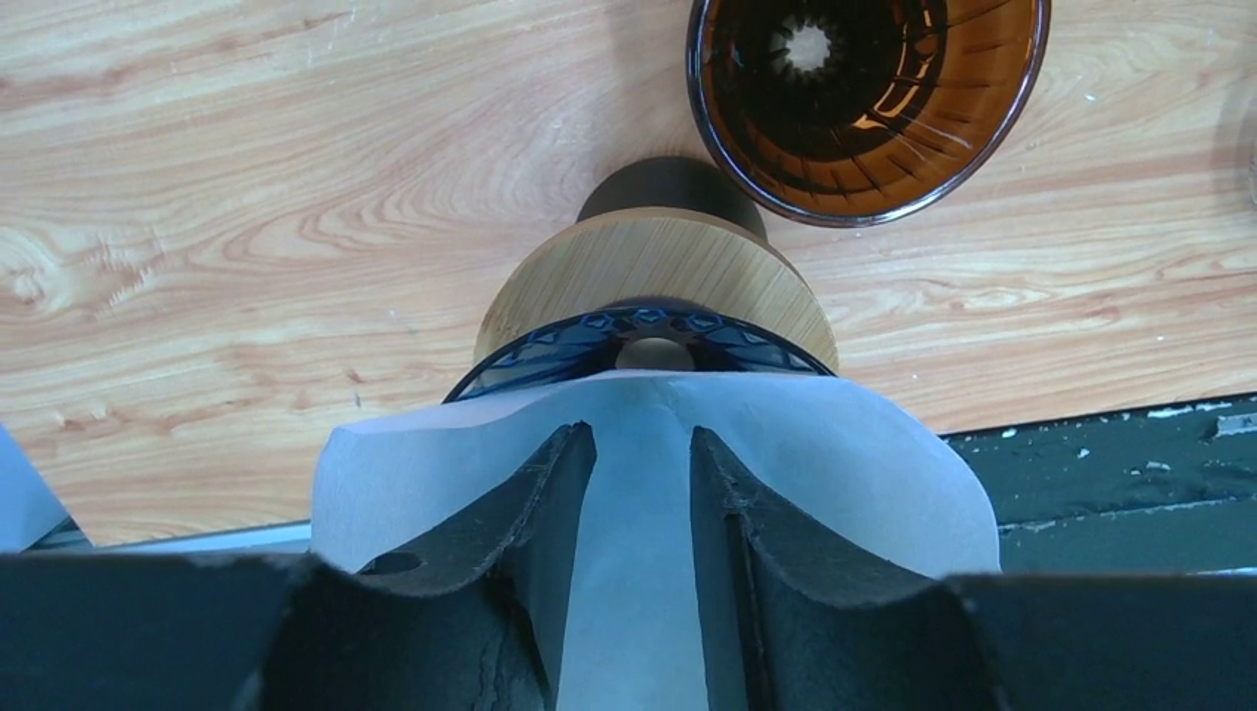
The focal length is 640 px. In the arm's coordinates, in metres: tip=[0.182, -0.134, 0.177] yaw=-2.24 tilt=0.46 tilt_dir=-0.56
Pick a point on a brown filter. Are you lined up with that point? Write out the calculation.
Brown filter: at (857, 95)
Going straight down, the gripper lands at: (634, 435)
Gap right in the picture ~ 0.077 m
Gap up in the picture ~ 0.071 m
Picture right, in the arm's axes = (cos(yaw), sin(yaw)) = (cos(-2.24), sin(-2.24)) = (-0.620, -0.784)
Picture up, in the arm's axes = (-sin(yaw), cos(yaw)) = (0.784, -0.620)
Move = gap right * picture right + gap up * picture up = 0.077 * (-0.620, -0.784) + 0.071 * (0.784, -0.620) = (0.008, -0.104) m
New position = tip + move = (0.182, -0.134) + (0.008, -0.104) = (0.190, -0.238) m
Distance to move = sqrt(0.008**2 + (-0.104)**2) = 0.104 m
Lined up (within 0.02 m)? 0.104 >= 0.02, so no
